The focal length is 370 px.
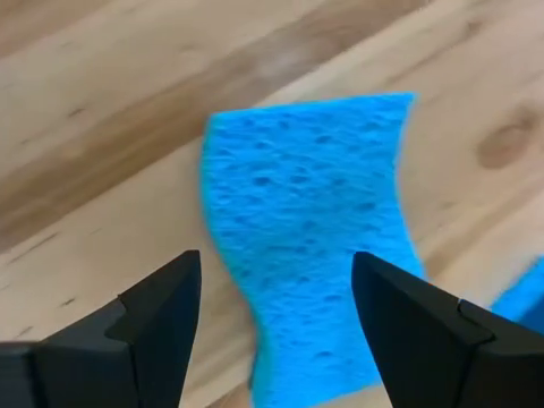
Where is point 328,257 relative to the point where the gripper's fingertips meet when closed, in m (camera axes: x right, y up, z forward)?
(0.015, 0.002, 0.015)

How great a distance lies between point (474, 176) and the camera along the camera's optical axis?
0.156m

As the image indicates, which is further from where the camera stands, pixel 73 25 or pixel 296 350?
pixel 296 350

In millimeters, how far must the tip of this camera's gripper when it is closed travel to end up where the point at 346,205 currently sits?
31

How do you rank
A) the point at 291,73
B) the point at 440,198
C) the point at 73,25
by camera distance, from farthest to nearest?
the point at 440,198
the point at 291,73
the point at 73,25

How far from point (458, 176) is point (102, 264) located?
0.139 m

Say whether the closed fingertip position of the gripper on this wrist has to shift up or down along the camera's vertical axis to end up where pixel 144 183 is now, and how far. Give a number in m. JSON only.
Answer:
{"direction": "up", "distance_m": 0.026}

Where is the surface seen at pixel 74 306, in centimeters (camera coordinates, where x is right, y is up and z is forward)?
(-6.3, -3.3, 11.3)

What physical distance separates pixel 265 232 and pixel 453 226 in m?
0.088

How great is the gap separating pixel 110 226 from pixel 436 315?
0.092 m

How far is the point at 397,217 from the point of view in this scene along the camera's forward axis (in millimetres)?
130

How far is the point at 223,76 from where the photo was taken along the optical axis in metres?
0.113

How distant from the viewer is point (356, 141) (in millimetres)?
118

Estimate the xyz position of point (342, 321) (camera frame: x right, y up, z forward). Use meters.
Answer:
(0.025, -0.041, 0.131)

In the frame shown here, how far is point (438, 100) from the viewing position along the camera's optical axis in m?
0.141

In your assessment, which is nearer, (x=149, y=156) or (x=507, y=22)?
(x=149, y=156)

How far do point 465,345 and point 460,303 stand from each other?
0.053 ft

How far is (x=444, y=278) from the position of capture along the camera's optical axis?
0.535 ft

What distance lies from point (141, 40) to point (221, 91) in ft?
0.089

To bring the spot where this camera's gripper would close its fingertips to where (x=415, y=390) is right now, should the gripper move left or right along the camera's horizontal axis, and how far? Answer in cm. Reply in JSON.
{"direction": "right", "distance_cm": 2.6}

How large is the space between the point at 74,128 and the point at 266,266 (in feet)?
0.237

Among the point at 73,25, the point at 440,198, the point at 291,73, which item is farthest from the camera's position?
the point at 440,198

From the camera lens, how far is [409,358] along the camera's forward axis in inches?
3.08

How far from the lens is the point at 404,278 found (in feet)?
0.292

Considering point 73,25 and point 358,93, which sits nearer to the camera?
point 73,25

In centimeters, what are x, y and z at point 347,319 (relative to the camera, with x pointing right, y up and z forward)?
(2.6, -4.1, 13.1)

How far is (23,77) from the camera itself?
9.5 cm
